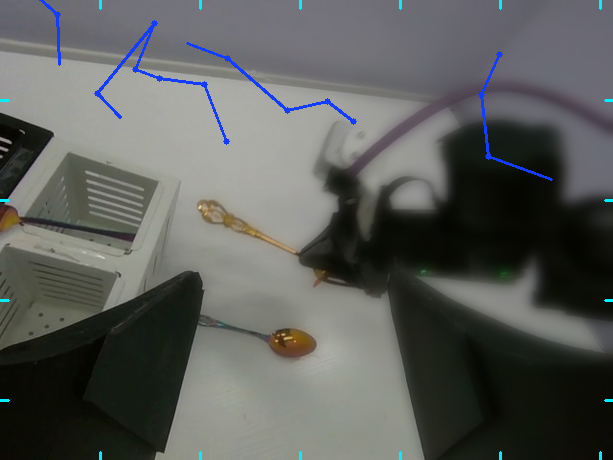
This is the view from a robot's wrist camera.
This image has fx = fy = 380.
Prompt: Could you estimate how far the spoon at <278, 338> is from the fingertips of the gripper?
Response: Approximately 11.4 inches

